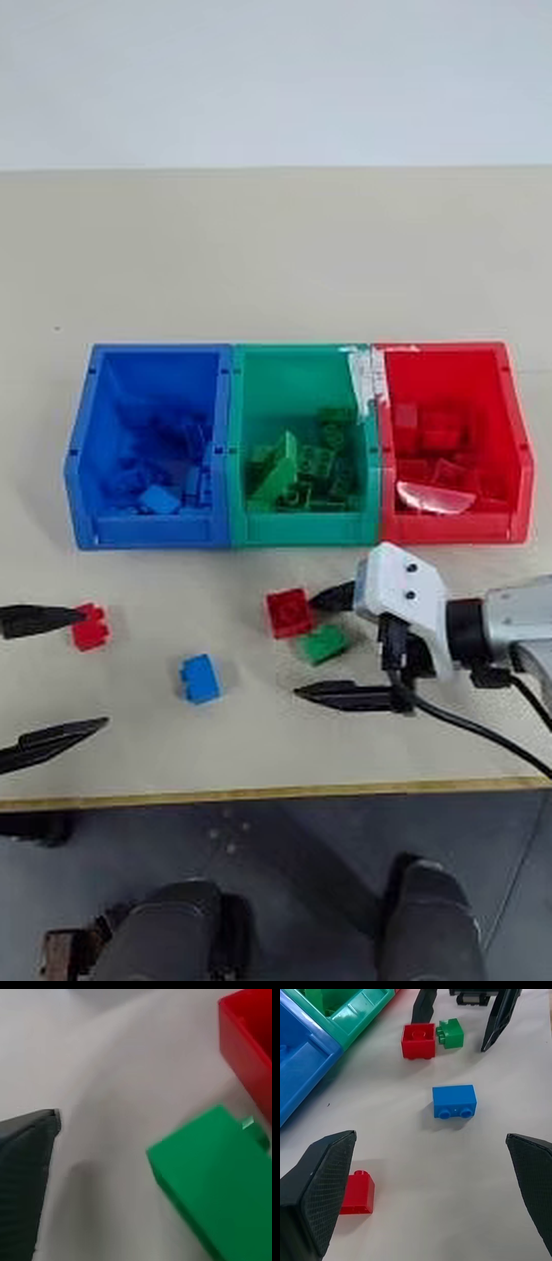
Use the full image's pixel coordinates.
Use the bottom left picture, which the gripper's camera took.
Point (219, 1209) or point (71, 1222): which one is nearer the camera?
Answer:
Point (219, 1209).
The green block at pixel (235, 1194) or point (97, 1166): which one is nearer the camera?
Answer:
The green block at pixel (235, 1194).
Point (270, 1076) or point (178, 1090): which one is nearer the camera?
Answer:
Point (270, 1076).
